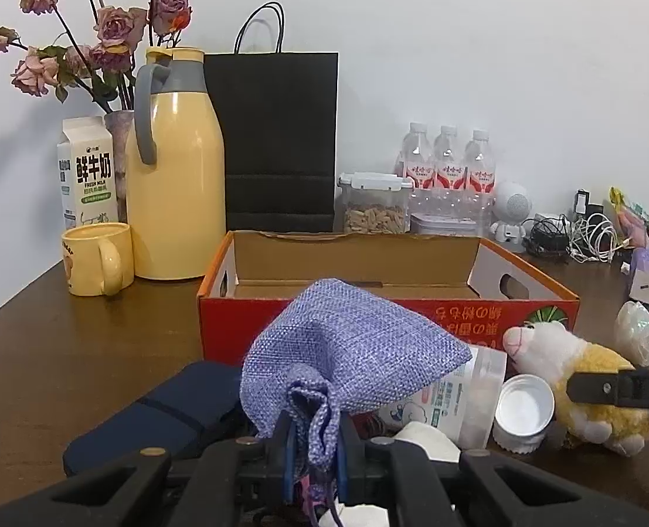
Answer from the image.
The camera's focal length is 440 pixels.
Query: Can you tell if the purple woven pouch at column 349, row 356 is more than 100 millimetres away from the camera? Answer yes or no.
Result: Yes.
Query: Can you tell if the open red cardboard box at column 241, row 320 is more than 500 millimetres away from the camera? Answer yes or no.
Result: No.
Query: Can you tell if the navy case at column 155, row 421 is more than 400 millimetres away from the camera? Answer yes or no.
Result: No.
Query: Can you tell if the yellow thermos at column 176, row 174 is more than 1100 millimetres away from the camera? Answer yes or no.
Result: No.
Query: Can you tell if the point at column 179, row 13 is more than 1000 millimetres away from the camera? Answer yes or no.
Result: No.
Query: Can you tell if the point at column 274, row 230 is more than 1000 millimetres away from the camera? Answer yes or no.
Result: No.
